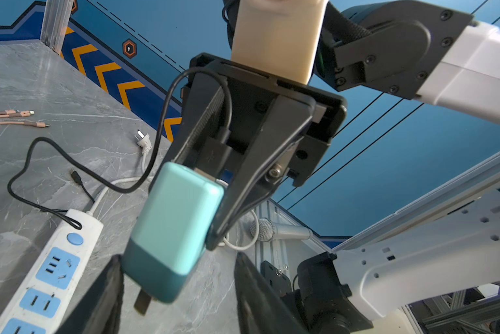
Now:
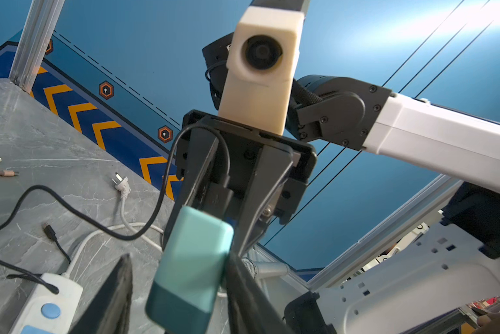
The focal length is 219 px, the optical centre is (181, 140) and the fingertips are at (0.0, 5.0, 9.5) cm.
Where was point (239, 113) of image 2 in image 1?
[254, 56]
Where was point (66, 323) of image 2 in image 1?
[88, 251]
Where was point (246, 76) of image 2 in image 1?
[260, 3]
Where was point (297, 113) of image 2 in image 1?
[334, 52]
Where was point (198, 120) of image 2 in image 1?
[206, 65]
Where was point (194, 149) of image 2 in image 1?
[194, 98]
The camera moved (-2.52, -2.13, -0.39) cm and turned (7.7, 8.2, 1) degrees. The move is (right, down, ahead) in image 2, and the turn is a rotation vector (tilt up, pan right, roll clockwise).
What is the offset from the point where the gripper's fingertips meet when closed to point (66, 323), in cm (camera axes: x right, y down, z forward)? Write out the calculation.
In image 1: (88, 251)
Lens distortion: small
With the camera's turn undone = (88, 251) rotated by (-7.7, -8.2, -1) degrees = (40, 304)
Shift in x = 40 − 66 = -26 px
Pixels from centre = 40 − 181 = -141 px
Depth = (focal length × move right − pixels from centre × move ahead) ÷ shift = (219 × (-2.52) − (-141) × (-0.39)) ÷ (-26) = (-551.88 − 54.99) ÷ (-26) = -606.87 ÷ (-26) = 23.3 cm
Right of the camera ≈ -12.2 cm
Down from the camera ≈ 18.3 cm
From the fingertips = (right, down, depth) − fingertips = (-12.2, 18.3, 23.3) − (0.0, 5.0, 9.5) = (-12.2, 13.3, 13.8) cm
Is that point where the fingertips would close? no
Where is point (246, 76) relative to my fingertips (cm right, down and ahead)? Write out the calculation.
In image 1: (260, 3)
Lens distortion: small, but non-square pixels can throw off triangulation
Depth by eye ≈ 13.2 cm
Right of the camera ≈ 3.9 cm
Down from the camera ≈ -3.6 cm
From the fingertips = (right, down, depth) − fingertips = (3.9, -3.6, 13.2) − (0.0, 5.0, 9.5) = (3.9, -8.6, 3.7) cm
Is that point where the fingertips would close? no
